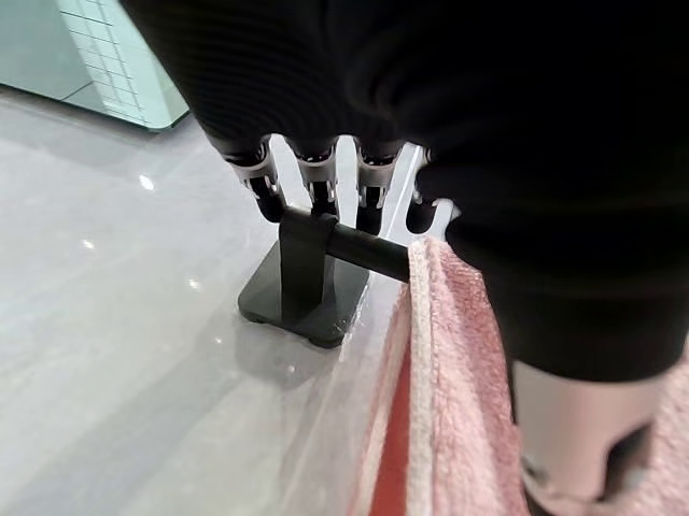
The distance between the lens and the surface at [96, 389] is 7.5 inches.
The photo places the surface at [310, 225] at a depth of 7.0 inches.
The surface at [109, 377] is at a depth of 7.7 inches.
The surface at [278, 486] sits 6.9 inches from the camera.
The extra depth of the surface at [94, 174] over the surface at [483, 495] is 5.3 inches.
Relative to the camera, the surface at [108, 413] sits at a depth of 7.3 inches.
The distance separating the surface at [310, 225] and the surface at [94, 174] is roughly 8.8 inches.
